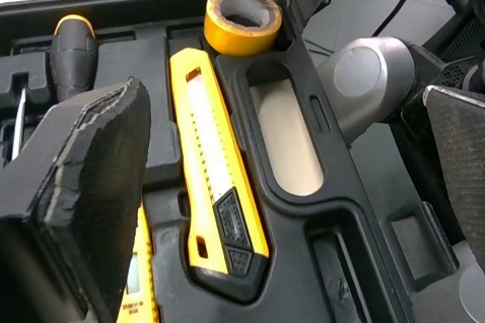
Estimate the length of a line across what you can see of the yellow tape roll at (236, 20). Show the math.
Physical size ≈ 4.4 cm
Edges: (206, 15), (279, 28)
Apparent size = √((279 - 206)² + (28 - 15)²) = 74 px
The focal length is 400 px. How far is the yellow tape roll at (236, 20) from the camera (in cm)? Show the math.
Distance = focal length × physical size / apparent size = 400 × 4.4 / 74 = 23.8 cm
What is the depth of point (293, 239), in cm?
19.2
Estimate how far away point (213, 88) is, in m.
0.225
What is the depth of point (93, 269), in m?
0.062
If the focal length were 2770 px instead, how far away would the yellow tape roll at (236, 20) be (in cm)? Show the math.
Distance = focal length × physical size / apparent size = 2770 × 4.4 / 74 = 164.7 cm
